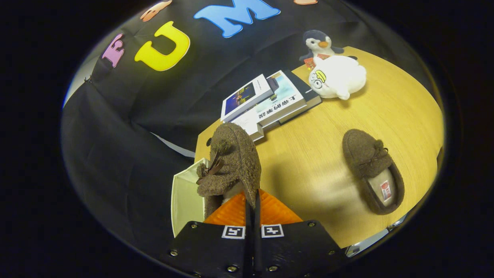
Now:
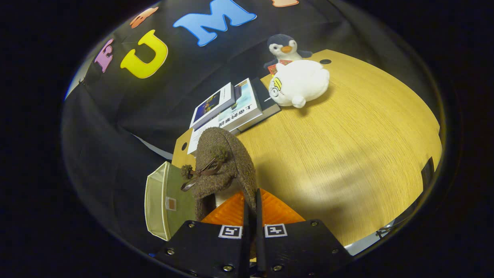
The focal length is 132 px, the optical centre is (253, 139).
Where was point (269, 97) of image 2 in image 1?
[310, 89]
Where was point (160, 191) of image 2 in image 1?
[190, 192]
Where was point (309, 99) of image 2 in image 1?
[351, 92]
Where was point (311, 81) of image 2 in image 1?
[353, 75]
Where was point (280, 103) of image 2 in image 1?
[323, 95]
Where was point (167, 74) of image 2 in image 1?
[188, 66]
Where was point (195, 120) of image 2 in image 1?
[226, 112]
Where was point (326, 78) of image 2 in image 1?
[364, 74]
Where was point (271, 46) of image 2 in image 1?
[308, 40]
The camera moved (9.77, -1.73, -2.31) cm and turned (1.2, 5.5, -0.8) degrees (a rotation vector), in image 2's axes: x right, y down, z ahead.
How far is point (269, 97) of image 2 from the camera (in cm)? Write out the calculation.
Match in image 1: (310, 89)
Lens distortion: too large to triangulate
Estimated depth ≈ 41.4 cm
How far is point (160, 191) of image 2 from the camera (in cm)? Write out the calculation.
Match in image 1: (190, 192)
Lens distortion: too large to triangulate
Estimated depth ≈ 38.0 cm
